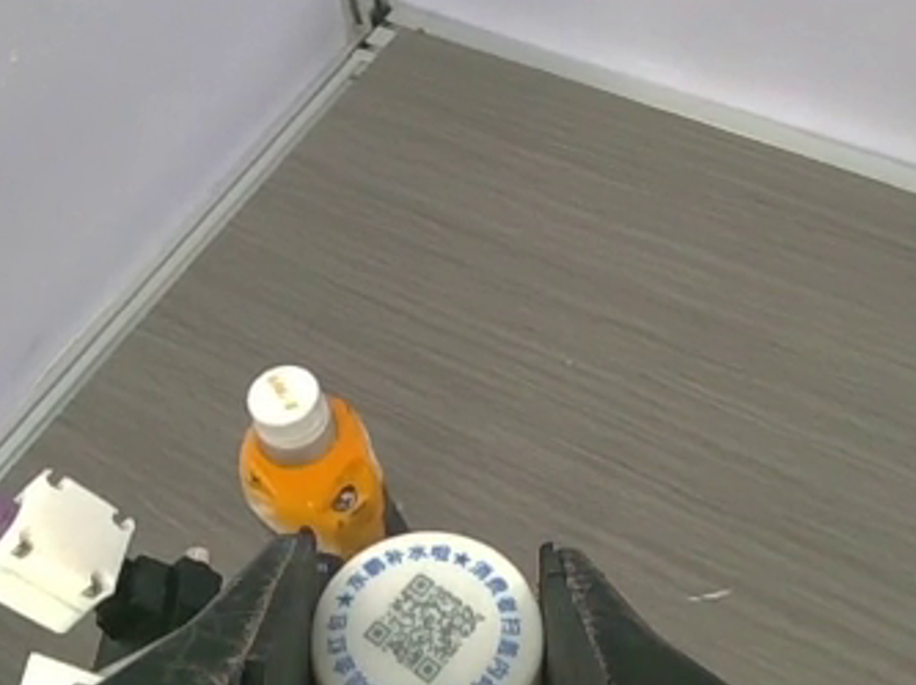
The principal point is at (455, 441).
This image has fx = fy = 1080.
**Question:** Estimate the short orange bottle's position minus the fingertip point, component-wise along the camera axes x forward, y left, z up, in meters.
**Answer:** 0.297, 0.057, 0.002

